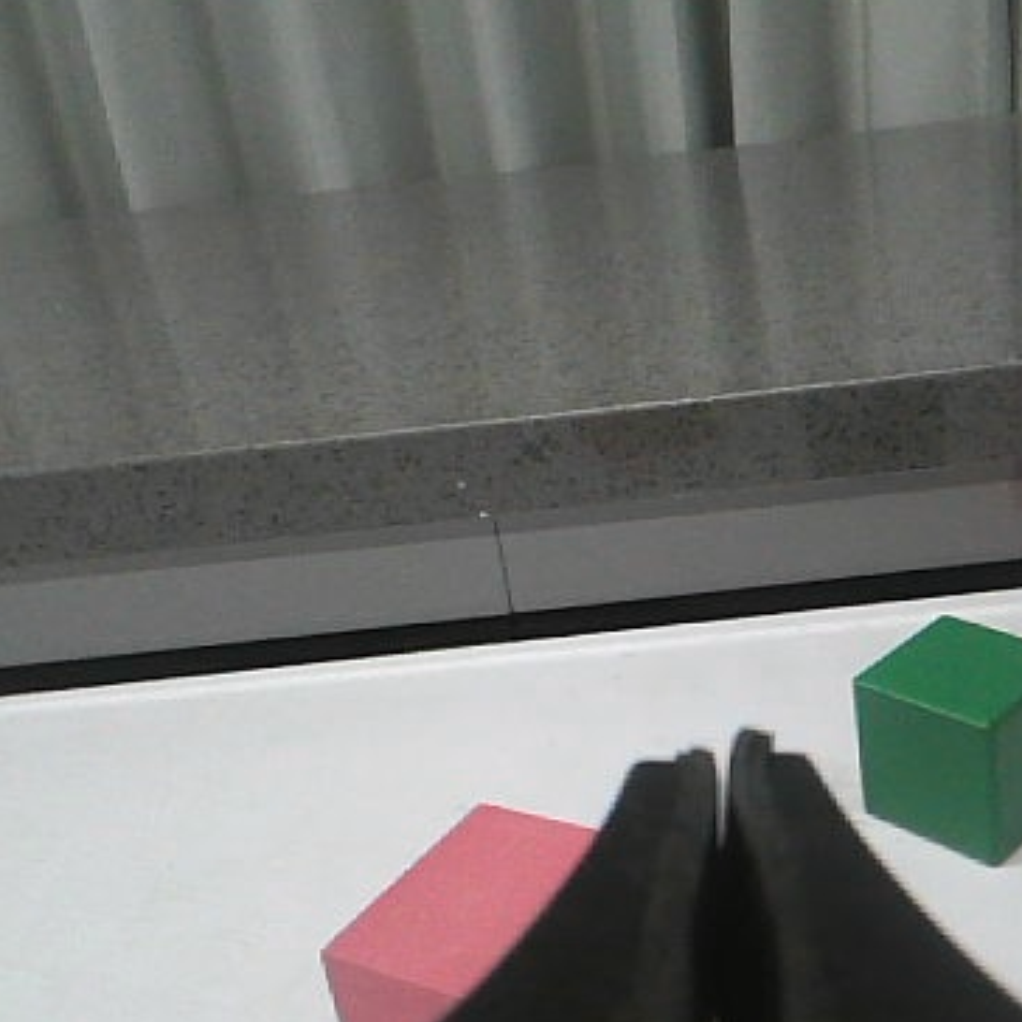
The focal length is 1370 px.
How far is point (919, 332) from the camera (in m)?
0.564
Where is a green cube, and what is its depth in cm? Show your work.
Location: (970, 708)
Opposite edges: (963, 621), (970, 854)
Size in pixels = √((970 - 963)² + (854 - 621)²) = 233 px
True size ≈ 7.2 cm
Distance = focal length · true size / size in pixels = 1370 · 7.2 / 233 = 42.3 cm
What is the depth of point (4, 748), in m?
0.534
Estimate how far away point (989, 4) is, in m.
1.065
